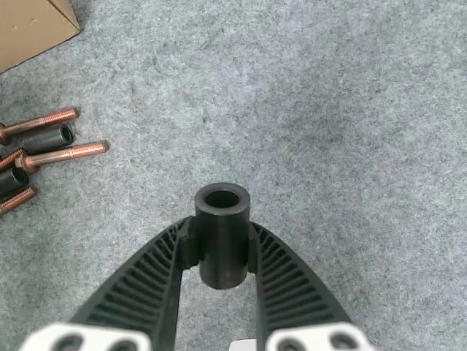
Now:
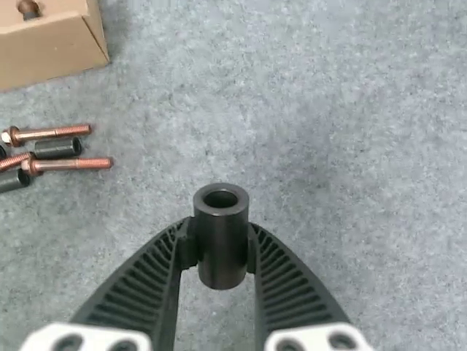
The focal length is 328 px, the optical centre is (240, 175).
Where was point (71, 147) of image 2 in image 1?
[60, 137]
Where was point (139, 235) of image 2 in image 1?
[150, 219]
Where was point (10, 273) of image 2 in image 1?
[32, 271]
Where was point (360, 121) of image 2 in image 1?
[372, 54]
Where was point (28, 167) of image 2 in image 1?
[22, 165]
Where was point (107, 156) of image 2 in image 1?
[101, 140]
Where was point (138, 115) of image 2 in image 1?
[123, 88]
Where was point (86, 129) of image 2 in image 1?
[72, 113]
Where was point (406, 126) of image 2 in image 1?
[427, 52]
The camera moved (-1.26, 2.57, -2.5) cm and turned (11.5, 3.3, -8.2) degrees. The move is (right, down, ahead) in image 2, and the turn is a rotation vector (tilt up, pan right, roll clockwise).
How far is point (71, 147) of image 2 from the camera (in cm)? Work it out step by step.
Match in image 1: (60, 137)
Lens distortion: small
With the camera's turn undone = (60, 137) rotated by (-11.5, -3.3, 8.2) degrees = (40, 175)
Parallax in x = 40 − 71 = -31 px
Pixels from centre = 40 − 240 = -200 px
Depth = (focal length × move right − pixels from centre × move ahead) / parallax = (328 × (-1.26) − (-200) × (-2.5)) / (-31) = (-413.28 − 500) / (-31) = -913.28 / (-31) = 29.5 cm
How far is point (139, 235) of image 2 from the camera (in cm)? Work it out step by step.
Match in image 1: (150, 219)
Lens distortion: small
With the camera's turn undone = (150, 219) rotated by (-11.5, -3.3, 8.2) degrees = (114, 274)
Parallax in y = 274 − 235 = 39 px
Pixels from centre = 274 − 175 = 99 px
Depth = (focal length × move down − pixels from centre × move ahead) / parallax = (328 × 2.57 − 99 × (-2.5)) / 39 = (842.96 − (-247.5)) / 39 = 1090.46 / 39 = 28.0 cm
